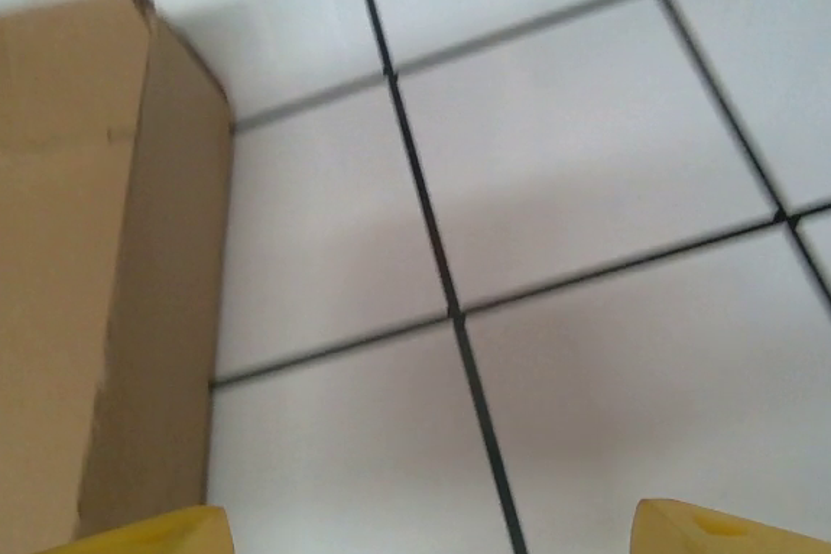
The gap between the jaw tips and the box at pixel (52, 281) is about 0.193m.
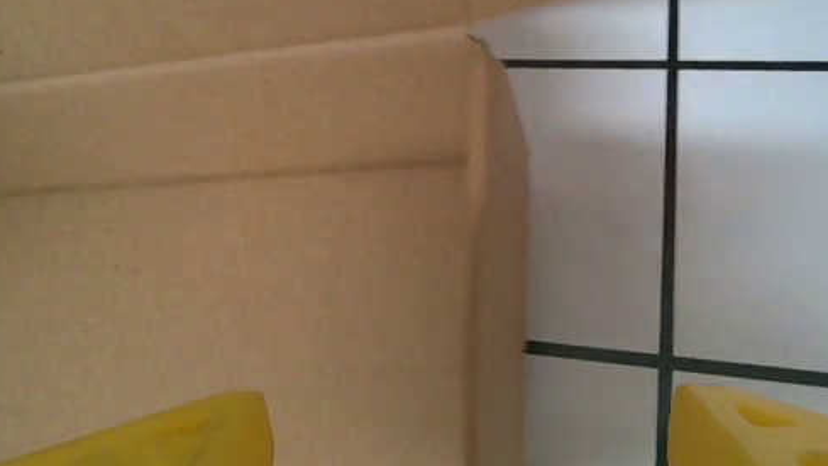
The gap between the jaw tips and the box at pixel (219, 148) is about 0.160m.
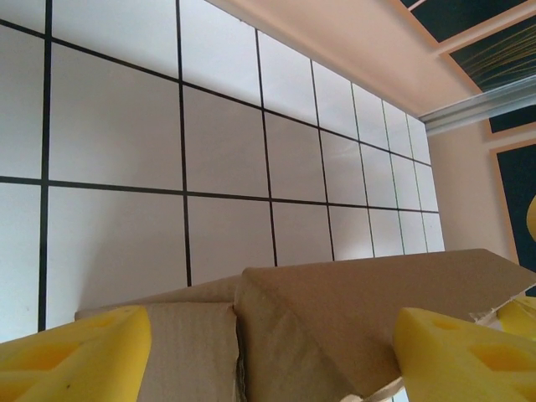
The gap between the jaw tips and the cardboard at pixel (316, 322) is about 0.013m.
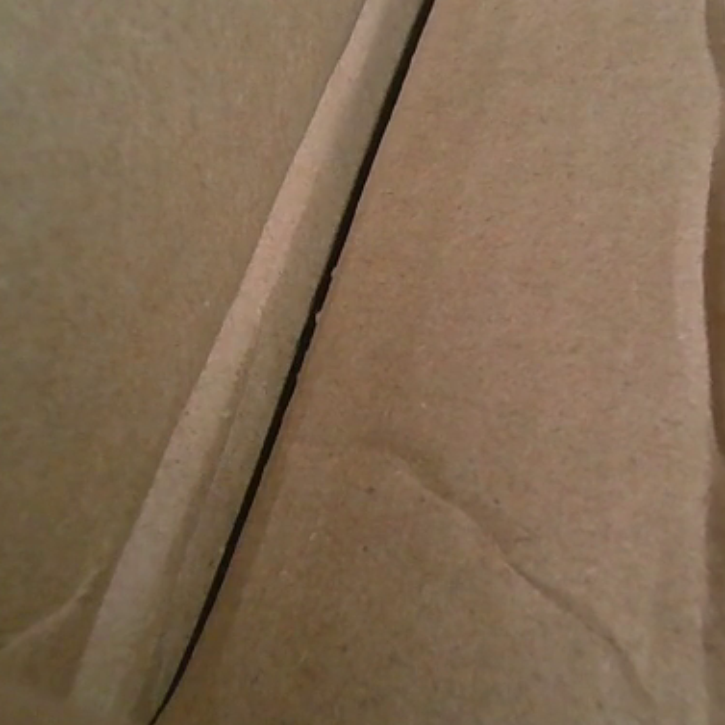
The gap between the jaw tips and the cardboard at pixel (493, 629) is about 0.039m.
